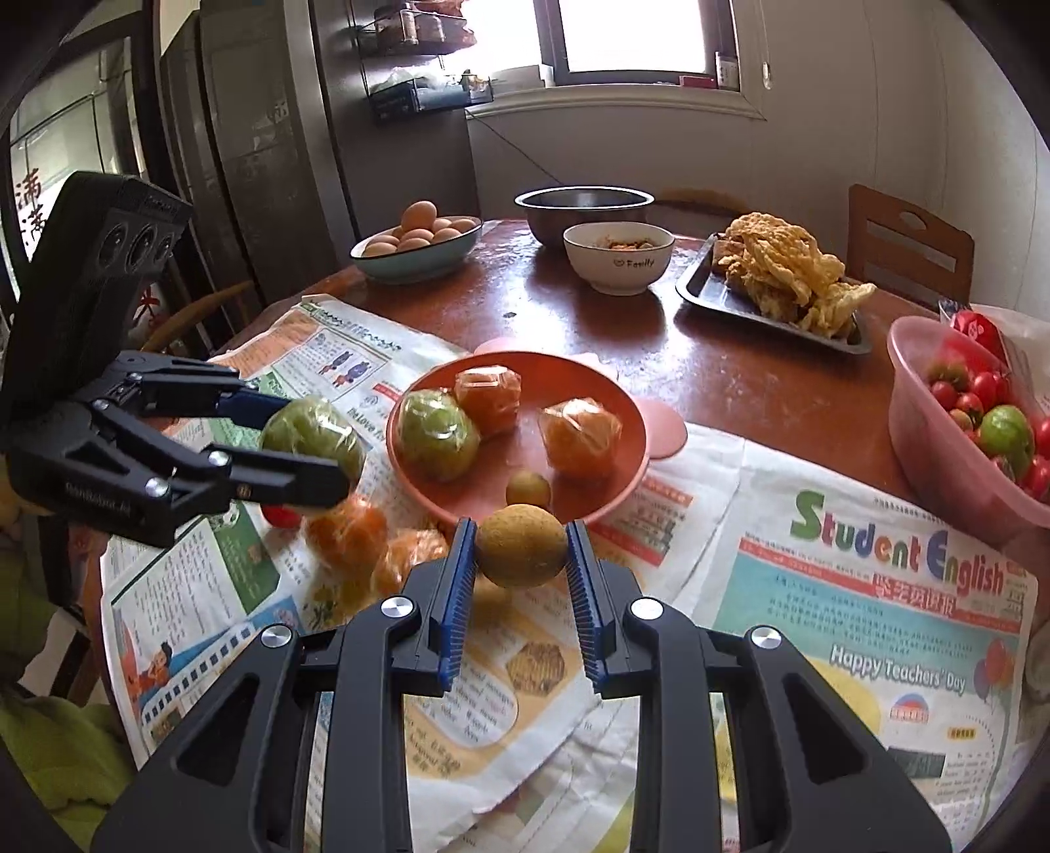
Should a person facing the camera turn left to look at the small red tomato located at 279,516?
No
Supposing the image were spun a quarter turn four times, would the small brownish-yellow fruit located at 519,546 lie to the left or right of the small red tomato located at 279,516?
Right
